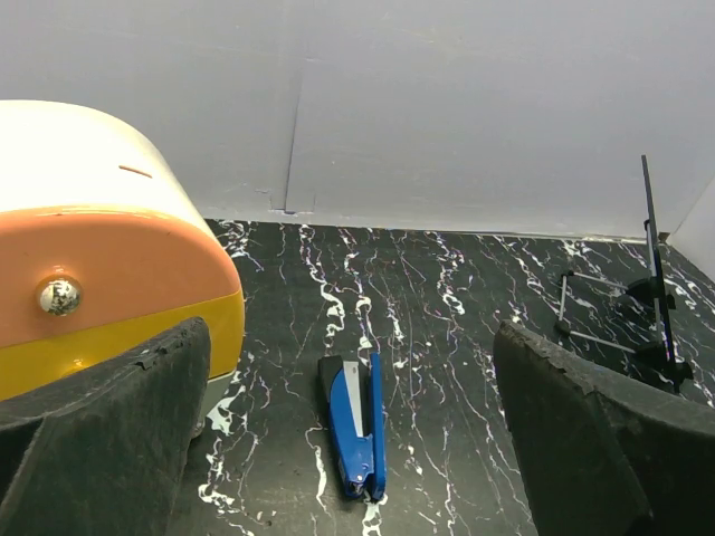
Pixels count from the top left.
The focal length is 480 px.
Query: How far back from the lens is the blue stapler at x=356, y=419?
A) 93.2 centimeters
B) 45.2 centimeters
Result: B
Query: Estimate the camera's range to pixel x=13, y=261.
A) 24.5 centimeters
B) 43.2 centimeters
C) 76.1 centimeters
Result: A
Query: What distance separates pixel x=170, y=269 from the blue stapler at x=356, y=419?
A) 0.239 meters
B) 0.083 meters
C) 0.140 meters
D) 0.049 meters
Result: A
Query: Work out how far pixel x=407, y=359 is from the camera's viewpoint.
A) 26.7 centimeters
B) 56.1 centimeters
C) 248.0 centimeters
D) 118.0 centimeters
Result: B
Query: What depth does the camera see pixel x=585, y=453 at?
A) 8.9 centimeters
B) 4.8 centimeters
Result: A
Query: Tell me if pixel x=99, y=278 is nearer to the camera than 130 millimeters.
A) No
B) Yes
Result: A
